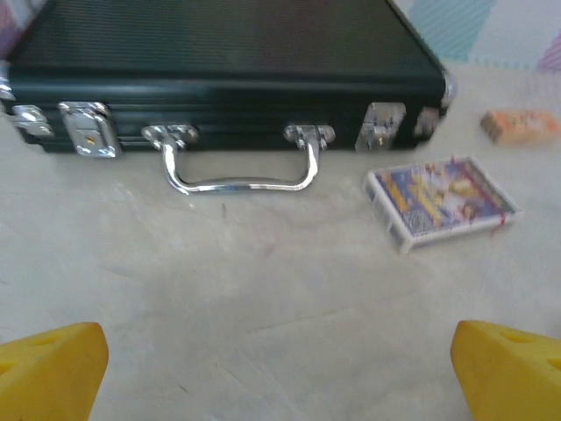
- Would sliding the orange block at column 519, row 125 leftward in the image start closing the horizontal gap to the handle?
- yes
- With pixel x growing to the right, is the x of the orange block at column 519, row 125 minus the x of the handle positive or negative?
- positive
